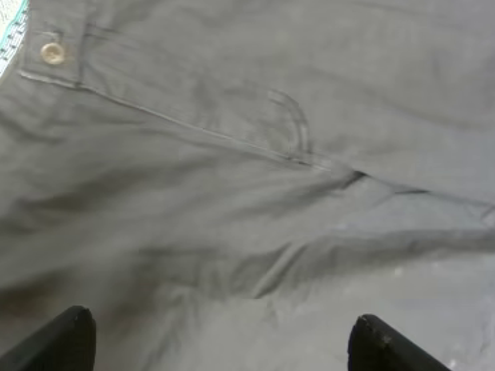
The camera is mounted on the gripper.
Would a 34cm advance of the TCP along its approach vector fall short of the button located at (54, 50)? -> Nope.
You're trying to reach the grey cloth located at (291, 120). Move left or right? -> Right.
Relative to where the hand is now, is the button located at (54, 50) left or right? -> Left.
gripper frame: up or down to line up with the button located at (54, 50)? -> Up.
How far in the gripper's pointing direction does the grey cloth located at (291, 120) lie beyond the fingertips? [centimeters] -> 23cm.
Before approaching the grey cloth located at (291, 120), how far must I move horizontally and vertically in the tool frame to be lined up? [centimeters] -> 5cm right, then 3cm down.
